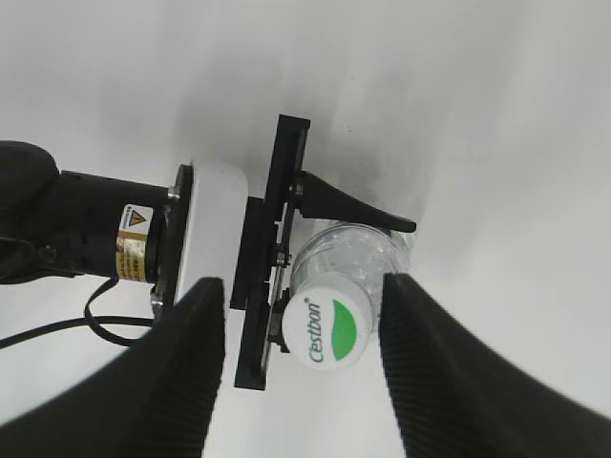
1. Would you say the white cap at pixel (327, 322) is wider than 0.01 metres? Return a boolean.
True
